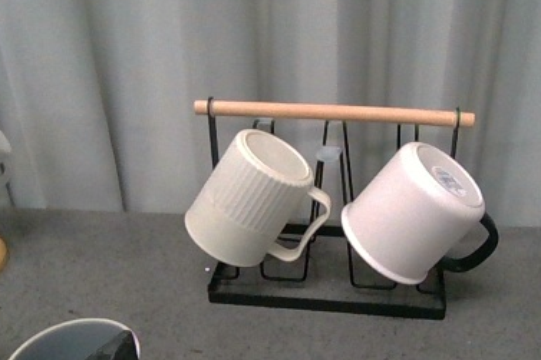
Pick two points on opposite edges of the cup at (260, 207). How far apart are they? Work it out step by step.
Real span: about 11.4 cm
Endpoints: (225, 261), (297, 153)
Apparent span = sqrt((297 - 225)^2 + (261 - 153)^2) = 130 px
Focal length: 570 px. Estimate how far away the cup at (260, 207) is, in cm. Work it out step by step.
Depth = focal length * real span / apparent span = 570 * 11.4 / 130 = 50.0 cm
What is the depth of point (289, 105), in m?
0.513
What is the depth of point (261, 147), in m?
0.487
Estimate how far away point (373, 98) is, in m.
0.659
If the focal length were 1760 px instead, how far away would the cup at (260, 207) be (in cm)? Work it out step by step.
Depth = focal length * real span / apparent span = 1760 * 11.4 / 130 = 154.3 cm
